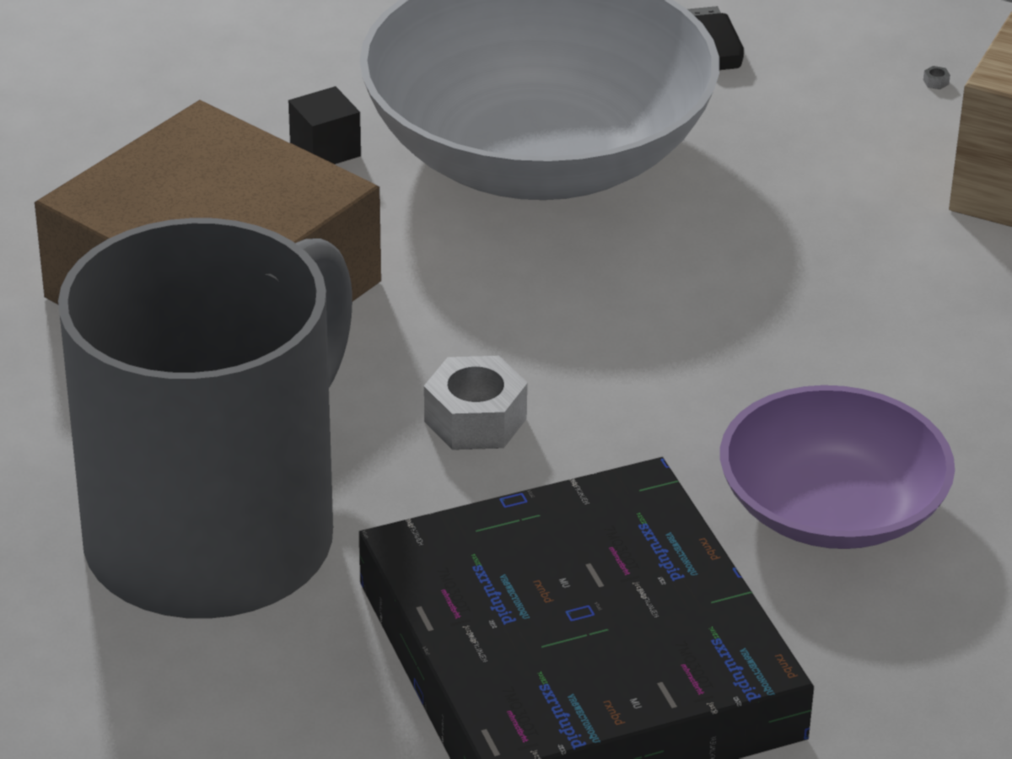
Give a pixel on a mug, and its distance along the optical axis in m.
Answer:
(207, 446), 0.961 m

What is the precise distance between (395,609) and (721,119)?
1.121 feet

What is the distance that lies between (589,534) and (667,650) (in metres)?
0.060

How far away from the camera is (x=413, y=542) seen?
3.281ft

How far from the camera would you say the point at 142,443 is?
0.962 metres

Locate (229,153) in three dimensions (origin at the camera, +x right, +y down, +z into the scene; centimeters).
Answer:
(-10.4, -8.5, 113.9)

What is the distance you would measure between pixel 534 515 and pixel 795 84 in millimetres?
324

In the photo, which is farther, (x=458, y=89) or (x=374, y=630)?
(x=458, y=89)

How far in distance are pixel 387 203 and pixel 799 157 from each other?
169 mm

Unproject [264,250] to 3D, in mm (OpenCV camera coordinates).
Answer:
(-80, -43, 1007)

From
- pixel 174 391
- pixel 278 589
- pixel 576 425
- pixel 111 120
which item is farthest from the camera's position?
pixel 111 120

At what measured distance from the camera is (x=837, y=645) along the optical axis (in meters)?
1.001

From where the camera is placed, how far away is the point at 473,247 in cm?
117.2

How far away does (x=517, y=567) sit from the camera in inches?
39.02

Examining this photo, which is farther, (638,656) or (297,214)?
(297,214)

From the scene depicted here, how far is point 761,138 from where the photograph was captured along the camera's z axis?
48.53 inches

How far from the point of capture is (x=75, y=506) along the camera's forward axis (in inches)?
41.36

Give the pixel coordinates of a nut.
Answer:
(936,77)

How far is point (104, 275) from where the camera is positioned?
100.2 cm
